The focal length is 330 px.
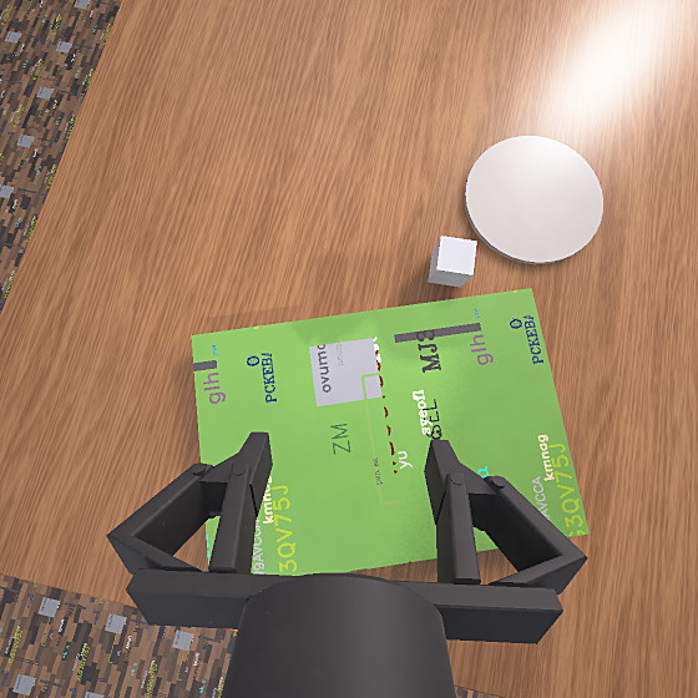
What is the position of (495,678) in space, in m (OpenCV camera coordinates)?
(0.088, 0.197, 0.199)

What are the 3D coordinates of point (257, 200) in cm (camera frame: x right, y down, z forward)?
(-6.8, -11.0, 24.5)

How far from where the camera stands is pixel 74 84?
3.924ft

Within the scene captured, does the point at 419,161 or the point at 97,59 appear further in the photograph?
the point at 97,59

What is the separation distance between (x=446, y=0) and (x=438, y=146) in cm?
13.3

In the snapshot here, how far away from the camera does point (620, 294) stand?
0.23 m

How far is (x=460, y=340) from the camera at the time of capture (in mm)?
216

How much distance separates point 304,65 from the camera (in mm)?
262

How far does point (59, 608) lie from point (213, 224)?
1302 mm

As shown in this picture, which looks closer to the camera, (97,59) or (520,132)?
(520,132)

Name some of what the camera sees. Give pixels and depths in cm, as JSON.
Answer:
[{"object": "cube", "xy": [453, 261], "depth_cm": 21.3}, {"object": "coaster", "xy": [534, 200], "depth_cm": 24.1}, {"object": "book", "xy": [380, 423], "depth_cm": 20.8}]

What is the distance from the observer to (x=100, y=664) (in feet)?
3.02

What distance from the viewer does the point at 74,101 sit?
1.19 metres

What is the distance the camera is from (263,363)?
214mm

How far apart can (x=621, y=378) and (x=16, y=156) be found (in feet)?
5.80

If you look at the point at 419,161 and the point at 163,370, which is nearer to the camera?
the point at 163,370

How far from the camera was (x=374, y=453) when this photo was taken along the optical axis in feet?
0.68

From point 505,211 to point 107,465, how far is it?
323mm
